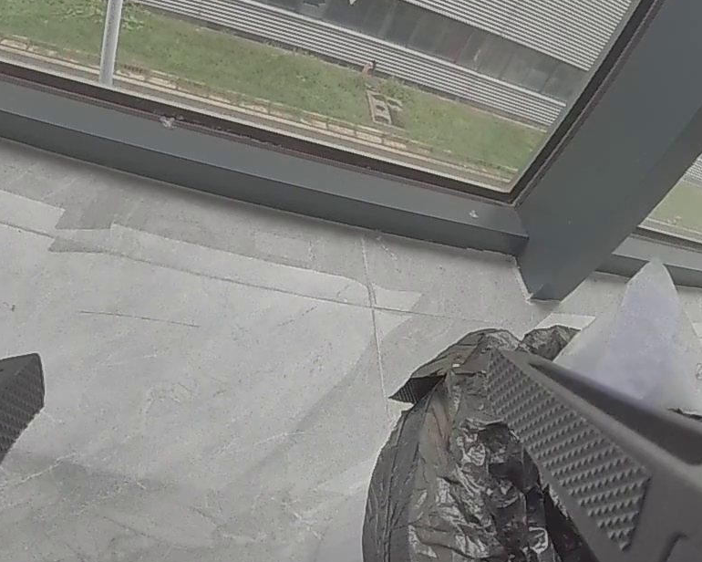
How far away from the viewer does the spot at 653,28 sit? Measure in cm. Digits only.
50.6
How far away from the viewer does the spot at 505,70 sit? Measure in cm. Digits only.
58.0
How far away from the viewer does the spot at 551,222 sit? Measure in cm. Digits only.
68.2
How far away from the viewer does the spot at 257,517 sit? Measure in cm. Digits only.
39.5
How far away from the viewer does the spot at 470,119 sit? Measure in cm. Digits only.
63.4
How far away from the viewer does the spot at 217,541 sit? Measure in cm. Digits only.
37.0
